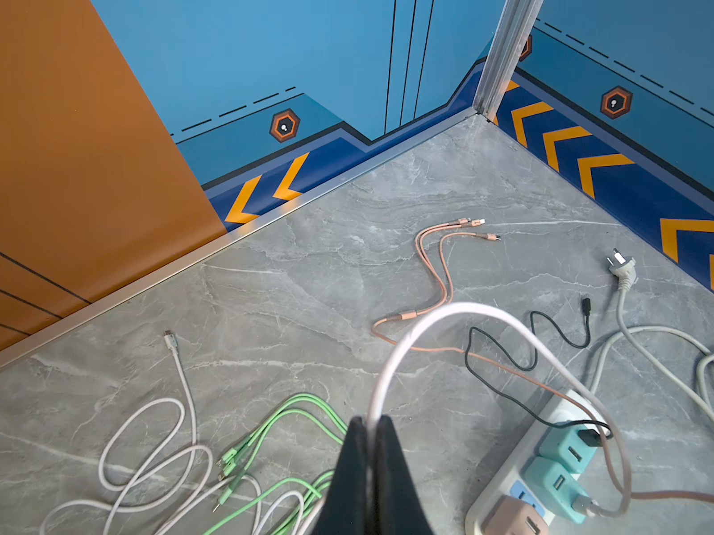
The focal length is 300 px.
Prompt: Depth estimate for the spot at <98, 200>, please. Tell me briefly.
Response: Depth: 356 mm.

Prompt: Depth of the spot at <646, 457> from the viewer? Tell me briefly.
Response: Estimated at 329 mm.

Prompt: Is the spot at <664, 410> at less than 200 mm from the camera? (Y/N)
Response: N.

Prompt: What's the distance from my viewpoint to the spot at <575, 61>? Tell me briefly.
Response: That's 484 mm.

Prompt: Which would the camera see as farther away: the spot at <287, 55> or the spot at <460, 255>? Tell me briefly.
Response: The spot at <460, 255> is the more distant one.

